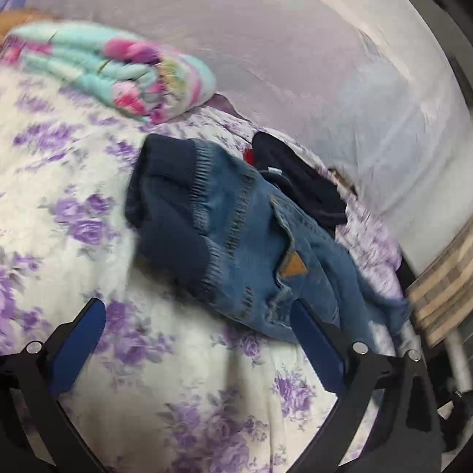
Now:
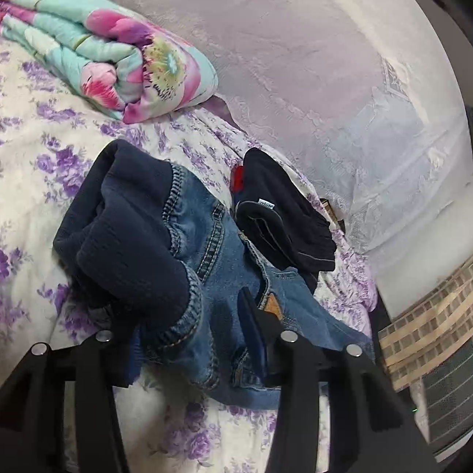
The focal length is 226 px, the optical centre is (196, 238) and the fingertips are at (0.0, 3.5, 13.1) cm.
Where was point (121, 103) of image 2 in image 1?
[148, 110]
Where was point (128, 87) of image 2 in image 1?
[150, 96]
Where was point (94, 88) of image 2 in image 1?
[125, 101]
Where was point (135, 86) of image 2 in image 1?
[155, 95]
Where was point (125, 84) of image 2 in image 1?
[148, 95]
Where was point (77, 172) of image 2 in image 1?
[134, 155]
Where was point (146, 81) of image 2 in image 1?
[163, 90]
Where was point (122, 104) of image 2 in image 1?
[148, 110]
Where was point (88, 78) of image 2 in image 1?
[118, 93]
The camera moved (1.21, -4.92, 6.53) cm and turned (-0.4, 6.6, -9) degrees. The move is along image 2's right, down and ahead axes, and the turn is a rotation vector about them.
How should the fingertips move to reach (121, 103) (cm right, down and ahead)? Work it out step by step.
Match in image 1: (148, 110)
Lens distortion: too large to triangulate
Depth by eye ≈ 21.1 cm
Right of the camera ≈ -8.5 cm
Down from the camera ≈ -15.2 cm
From the fingertips = (right, down, depth) - fingertips = (-8.5, -15.2, 21.1) - (0.0, 3.5, 13.1) = (-8.5, -18.7, 8.0) cm
Between the fingers? no
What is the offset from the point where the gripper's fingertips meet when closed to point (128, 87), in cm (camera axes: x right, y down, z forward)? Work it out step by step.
Match in image 1: (150, 96)
Lens distortion: too large to triangulate
Depth by eye ≈ 20.1 cm
Right of the camera ≈ -7.6 cm
Down from the camera ≈ -16.9 cm
From the fingertips = (right, down, depth) - fingertips = (-7.6, -16.9, 20.1) - (0.0, 3.5, 13.1) = (-7.6, -20.4, 7.0) cm
Between the fingers? no
